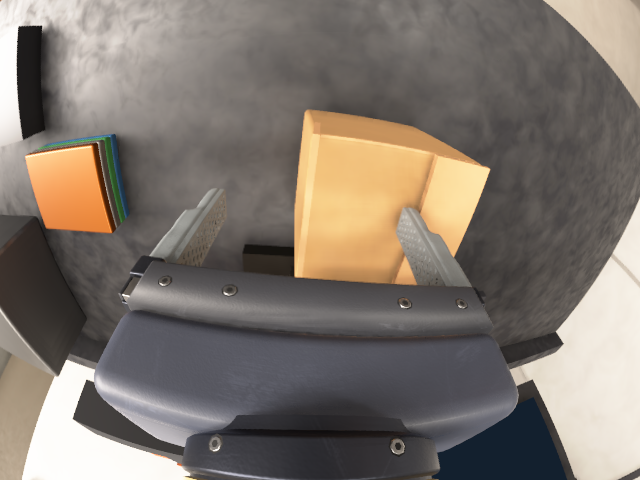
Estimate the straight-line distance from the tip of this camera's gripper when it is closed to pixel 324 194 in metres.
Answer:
0.012

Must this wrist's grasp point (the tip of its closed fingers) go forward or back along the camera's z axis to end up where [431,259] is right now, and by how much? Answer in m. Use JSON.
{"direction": "back", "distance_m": 0.045}

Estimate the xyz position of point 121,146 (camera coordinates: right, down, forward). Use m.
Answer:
(-0.233, -0.110, 0.236)

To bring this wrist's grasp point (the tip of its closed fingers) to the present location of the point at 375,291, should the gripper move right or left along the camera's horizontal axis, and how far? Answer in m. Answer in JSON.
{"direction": "right", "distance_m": 0.020}

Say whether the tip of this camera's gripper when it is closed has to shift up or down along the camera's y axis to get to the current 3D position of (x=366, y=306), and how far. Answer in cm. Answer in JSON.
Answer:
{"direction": "down", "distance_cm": 3.7}

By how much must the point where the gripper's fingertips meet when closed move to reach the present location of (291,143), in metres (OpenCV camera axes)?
(-0.026, -0.082, 0.100)

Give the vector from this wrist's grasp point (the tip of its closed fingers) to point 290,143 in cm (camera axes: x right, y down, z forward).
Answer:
(-2.7, -8.2, 10.0)

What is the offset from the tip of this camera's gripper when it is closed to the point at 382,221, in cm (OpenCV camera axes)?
(4.5, 0.6, 0.9)

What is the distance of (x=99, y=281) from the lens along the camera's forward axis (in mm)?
347

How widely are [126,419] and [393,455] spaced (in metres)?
0.160

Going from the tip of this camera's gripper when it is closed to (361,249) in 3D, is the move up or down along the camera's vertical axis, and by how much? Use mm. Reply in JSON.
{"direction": "down", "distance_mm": 25}

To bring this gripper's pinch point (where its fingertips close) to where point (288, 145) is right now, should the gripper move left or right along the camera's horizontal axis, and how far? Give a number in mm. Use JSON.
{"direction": "left", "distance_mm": 29}

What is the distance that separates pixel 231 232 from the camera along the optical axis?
1.041ft

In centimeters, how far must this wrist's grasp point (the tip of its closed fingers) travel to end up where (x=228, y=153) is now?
15.5

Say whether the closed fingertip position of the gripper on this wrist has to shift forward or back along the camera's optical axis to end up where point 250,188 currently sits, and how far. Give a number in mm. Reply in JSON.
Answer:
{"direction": "forward", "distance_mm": 124}

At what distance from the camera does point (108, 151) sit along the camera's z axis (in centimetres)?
21.8

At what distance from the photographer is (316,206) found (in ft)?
0.531

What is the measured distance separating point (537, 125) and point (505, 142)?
68 mm

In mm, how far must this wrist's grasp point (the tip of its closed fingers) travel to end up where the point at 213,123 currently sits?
167

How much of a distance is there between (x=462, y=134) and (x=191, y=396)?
334mm
